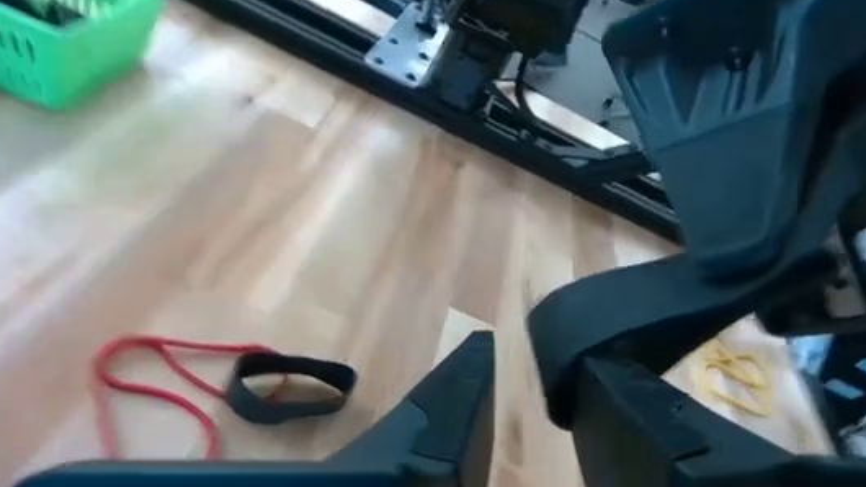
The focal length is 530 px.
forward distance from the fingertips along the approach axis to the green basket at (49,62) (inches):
7.4
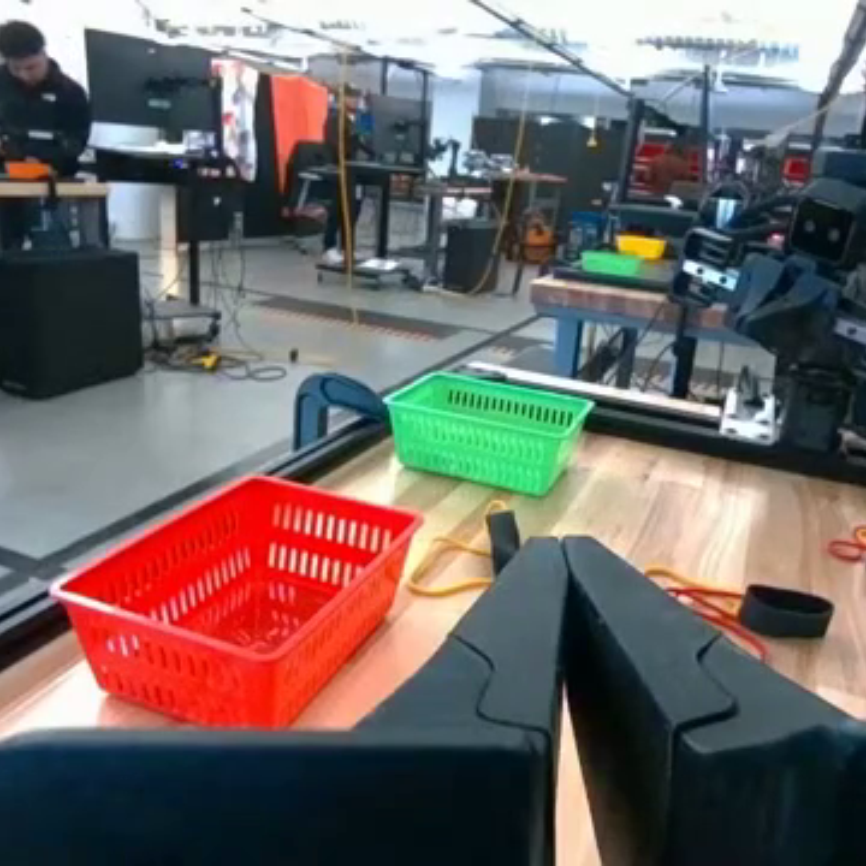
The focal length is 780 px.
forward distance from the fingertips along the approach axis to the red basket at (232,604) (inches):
10.8
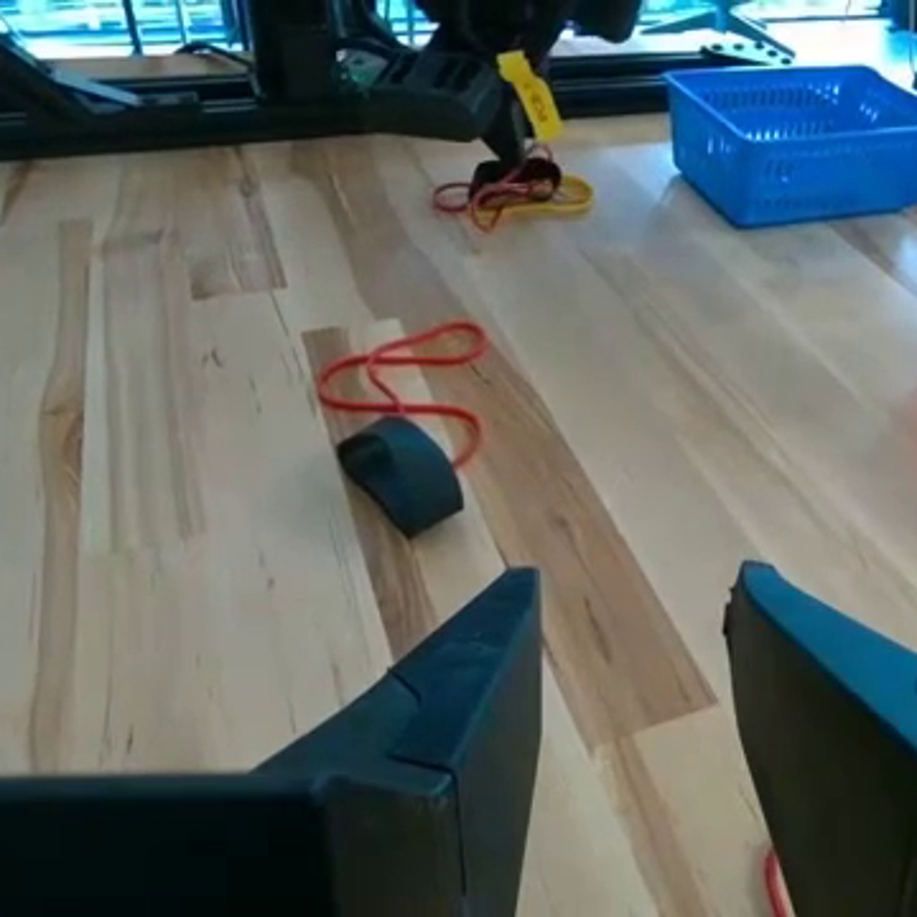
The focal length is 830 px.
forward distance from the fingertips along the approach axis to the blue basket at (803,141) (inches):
15.0
